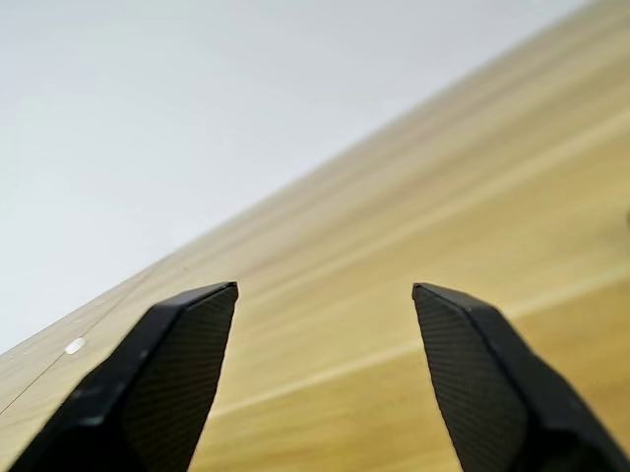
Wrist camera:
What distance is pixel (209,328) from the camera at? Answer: 8.2 centimetres.
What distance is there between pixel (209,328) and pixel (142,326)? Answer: That's roughly 2.0 centimetres.
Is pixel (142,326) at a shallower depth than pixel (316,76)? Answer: yes
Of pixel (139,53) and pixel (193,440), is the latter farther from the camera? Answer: no
